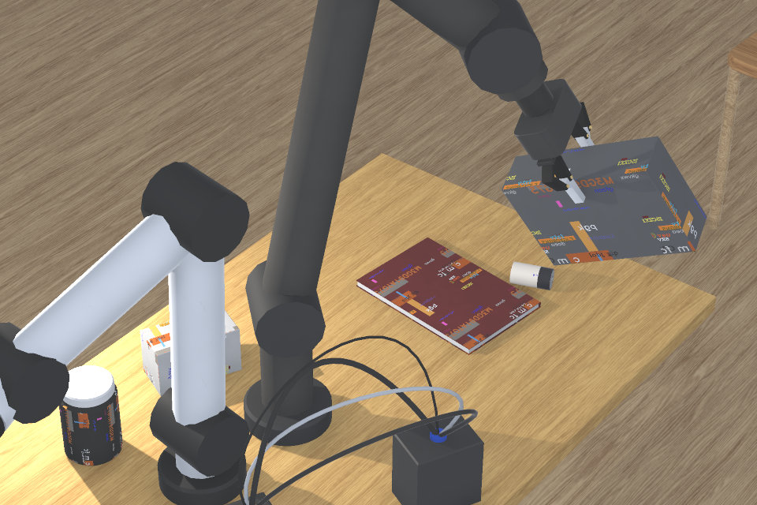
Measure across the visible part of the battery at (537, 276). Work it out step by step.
Actual span ≈ 6.3 cm
Edges: (511, 272), (553, 279)
Span in pixels = √((553 - 511)² + (279 - 272)²) = 43 px
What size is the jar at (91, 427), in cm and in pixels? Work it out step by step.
Actual span ≈ 13.3 cm
Edges: (85, 365), (95, 465)
Span in pixels = √((95 - 85)² + (465 - 365)²) = 100 px
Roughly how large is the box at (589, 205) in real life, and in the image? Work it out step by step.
Actual span ≈ 22.8 cm
Edges: (520, 216), (690, 191)
Span in pixels = √((690 - 520)² + (216 - 191)²) = 172 px
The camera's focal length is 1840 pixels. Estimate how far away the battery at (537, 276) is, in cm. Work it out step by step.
Depth = focal length · actual span / span in pixels = 1840 · 6.3 / 43 = 269.6 cm
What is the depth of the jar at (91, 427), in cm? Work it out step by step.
Depth = focal length · actual span / span in pixels = 1840 · 13.3 / 100 = 244.7 cm
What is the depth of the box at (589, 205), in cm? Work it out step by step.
Depth = focal length · actual span / span in pixels = 1840 · 22.8 / 172 = 243.9 cm
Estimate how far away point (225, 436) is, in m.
2.334
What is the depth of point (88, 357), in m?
3.919
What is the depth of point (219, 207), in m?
2.133
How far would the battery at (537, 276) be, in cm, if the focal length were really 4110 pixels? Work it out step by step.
Depth = focal length · actual span / span in pixels = 4110 · 6.3 / 43 = 602.2 cm
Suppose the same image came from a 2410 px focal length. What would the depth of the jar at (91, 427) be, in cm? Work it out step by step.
Depth = focal length · actual span / span in pixels = 2410 · 13.3 / 100 = 320.5 cm
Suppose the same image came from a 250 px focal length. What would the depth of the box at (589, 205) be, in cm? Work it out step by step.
Depth = focal length · actual span / span in pixels = 250 · 22.8 / 172 = 33.1 cm
